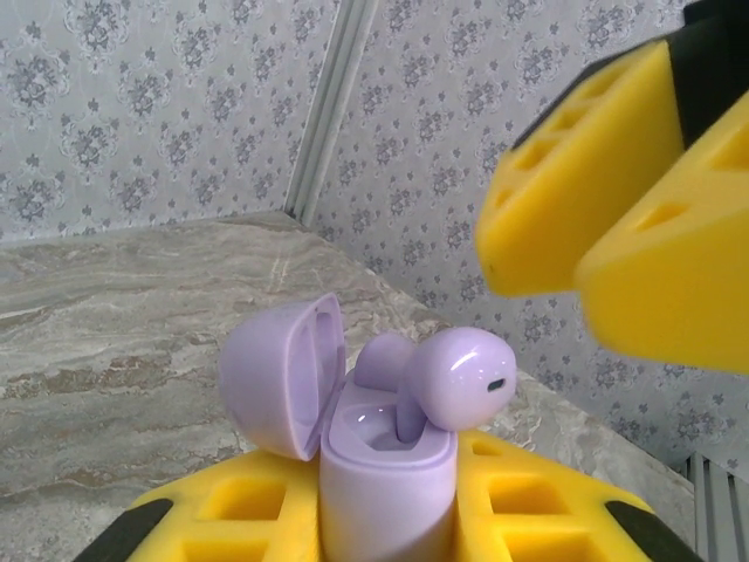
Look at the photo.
**Using the wrist camera's axes, express the position of the pale lilac plastic charging case at x=386, y=488 relative to the lid at x=282, y=360 as left/right, up/down and forward/back distances. Give it in m.**
right: 0.014 m, down: 0.016 m, back: 0.003 m

**In the camera view, which way is the lilac earbud at x=459, y=379 from the lid at x=282, y=360: left or right?**
right

**Is the lilac earbud at x=459, y=379 less than 0.03 m wide? (yes/no)**
yes

**With respect to the lilac earbud at x=459, y=379, does the pale lilac plastic charging case at x=386, y=488 appear down or up in the frame?**
down

